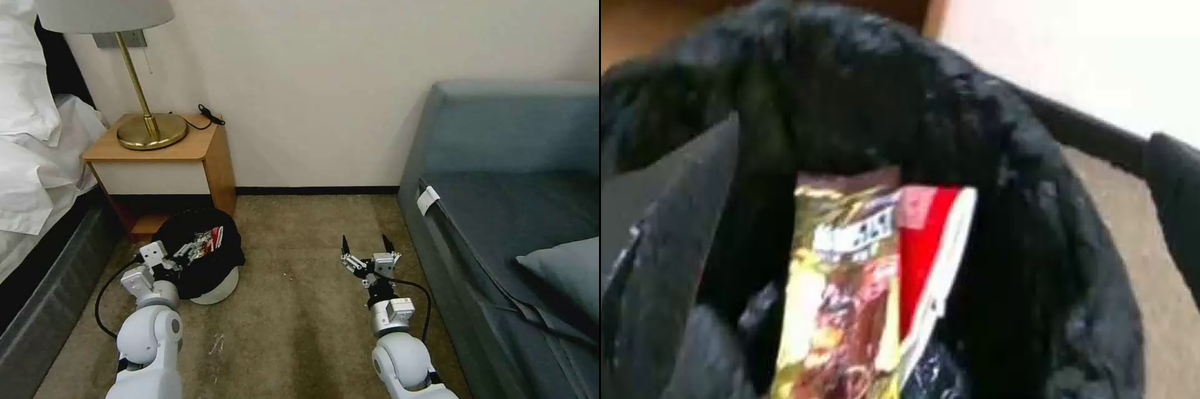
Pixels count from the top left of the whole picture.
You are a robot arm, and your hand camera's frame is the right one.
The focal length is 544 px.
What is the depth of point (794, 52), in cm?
33.7
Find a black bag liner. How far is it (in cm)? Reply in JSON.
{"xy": [1079, 241], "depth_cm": 27.6}
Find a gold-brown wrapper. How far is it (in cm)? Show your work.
Pixel: (839, 318)
Endpoints: (785, 304), (897, 307)
Apparent span = sqrt((897 - 785)**2 + (307 - 304)**2) = 112 px
True span ~ 7.1 cm
Distance from the camera = focal length * true span / apparent span = 544 * 7.1 / 112 = 34.5 cm
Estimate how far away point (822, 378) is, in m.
0.323
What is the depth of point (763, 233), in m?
0.383
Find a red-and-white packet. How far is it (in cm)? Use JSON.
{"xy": [936, 241], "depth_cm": 34.9}
